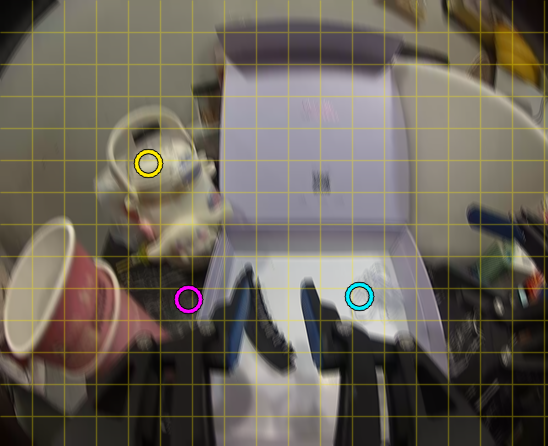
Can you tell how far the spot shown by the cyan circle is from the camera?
221 millimeters
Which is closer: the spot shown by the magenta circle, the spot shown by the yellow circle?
The spot shown by the yellow circle
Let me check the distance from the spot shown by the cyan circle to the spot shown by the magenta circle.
206 millimeters
